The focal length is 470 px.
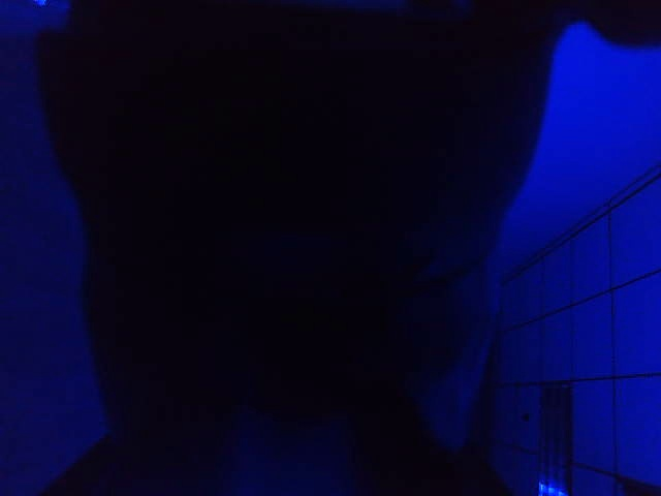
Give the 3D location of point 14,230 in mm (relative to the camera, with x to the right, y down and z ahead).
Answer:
(-267, -13, 392)

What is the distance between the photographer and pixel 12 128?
0.377 meters

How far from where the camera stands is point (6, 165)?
375 mm

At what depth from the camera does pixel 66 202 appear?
17.97 inches

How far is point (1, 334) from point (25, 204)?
0.110 metres

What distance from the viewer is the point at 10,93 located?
369mm

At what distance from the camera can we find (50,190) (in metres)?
0.430

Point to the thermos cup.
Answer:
(289, 206)

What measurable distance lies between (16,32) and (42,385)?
0.314 meters

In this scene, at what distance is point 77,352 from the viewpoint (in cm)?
50.5

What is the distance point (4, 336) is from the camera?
0.393 metres

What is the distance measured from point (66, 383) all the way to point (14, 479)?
9.7 cm

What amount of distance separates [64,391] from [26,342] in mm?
92

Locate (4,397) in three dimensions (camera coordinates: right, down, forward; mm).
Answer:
(-282, 128, 400)

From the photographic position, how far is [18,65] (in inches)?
14.69
